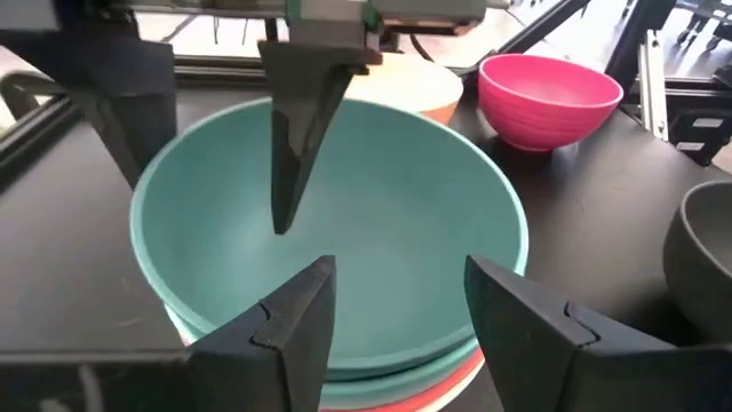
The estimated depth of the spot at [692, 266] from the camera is 21.5 centimetres.
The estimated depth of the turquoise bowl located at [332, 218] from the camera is 21.5 centimetres.
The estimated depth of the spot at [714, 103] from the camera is 57.4 centimetres.
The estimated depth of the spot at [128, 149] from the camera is 14.2 centimetres.
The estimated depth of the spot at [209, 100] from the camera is 46.9 centimetres.
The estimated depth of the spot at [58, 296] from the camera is 24.3 centimetres.
